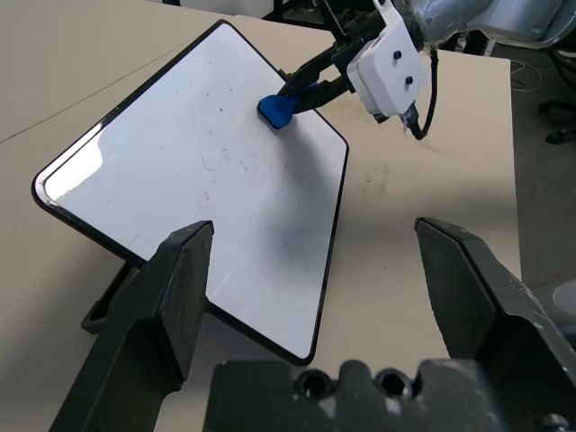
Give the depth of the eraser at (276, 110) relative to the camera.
0.336 m
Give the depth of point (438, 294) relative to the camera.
0.105 m
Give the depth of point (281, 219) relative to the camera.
0.289 m
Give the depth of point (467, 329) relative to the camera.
0.088 m
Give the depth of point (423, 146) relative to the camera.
0.450 m
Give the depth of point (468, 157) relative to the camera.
0.436 m
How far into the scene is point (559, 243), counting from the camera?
1.246 m
